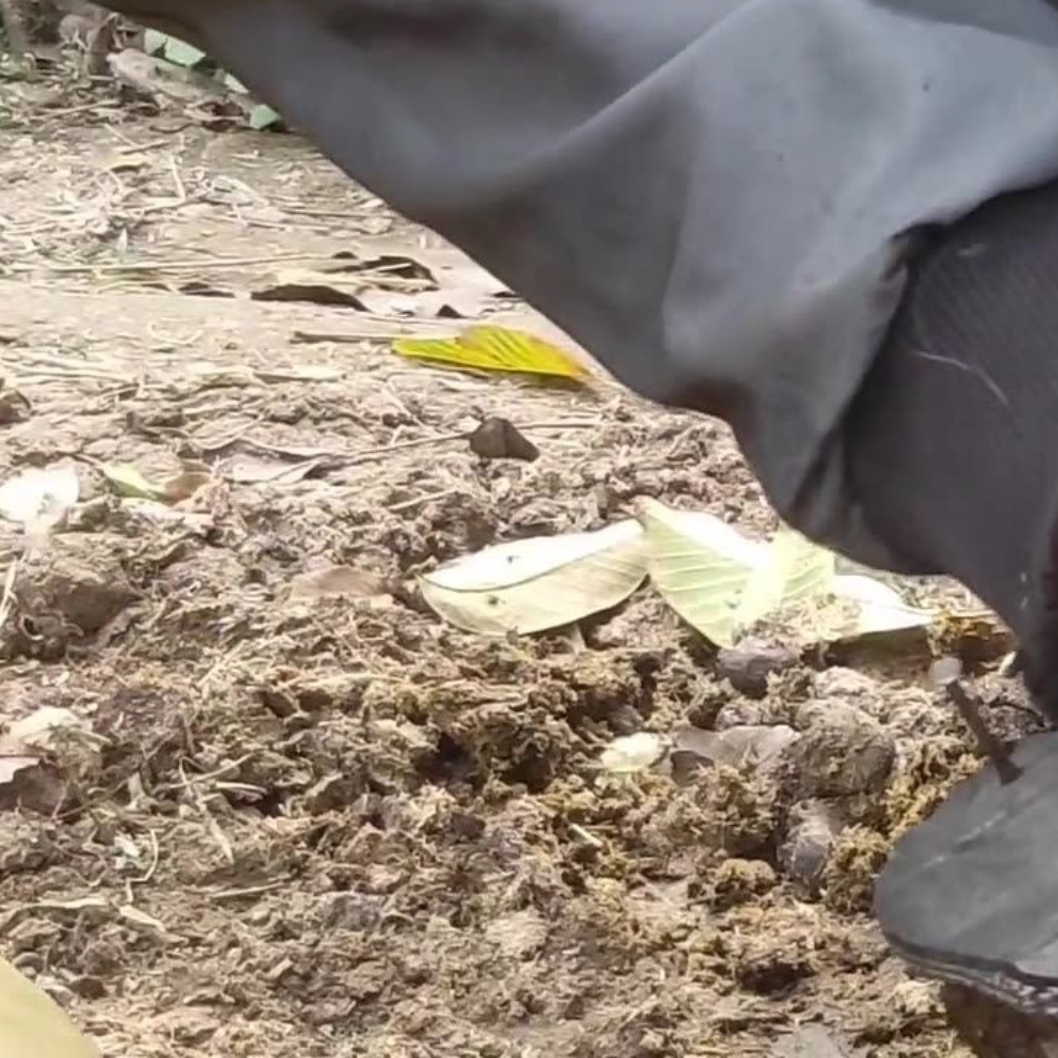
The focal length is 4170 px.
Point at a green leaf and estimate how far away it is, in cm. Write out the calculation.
Position in the image: (762, 582)
Opposite edges: (649, 550), (931, 622)
Apparent span = sqrt((931 - 649)^2 + (622 - 550)^2) = 291 px
Real span ≈ 8.8 cm
Distance from the camera = focal length * real span / apparent span = 4170 * 8.8 / 291 = 126.1 cm
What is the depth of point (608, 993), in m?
1.053
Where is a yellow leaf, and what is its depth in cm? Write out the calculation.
Position in the image: (538, 582)
Opposite edges: (427, 605), (644, 560)
Apparent span = sqrt((644 - 427)^2 + (605 - 560)^2) = 222 px
Real span ≈ 6.6 cm
Distance from the camera = focal length * real span / apparent span = 4170 * 6.6 / 222 = 124.0 cm
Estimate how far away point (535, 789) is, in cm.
114.6
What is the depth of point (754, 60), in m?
0.842
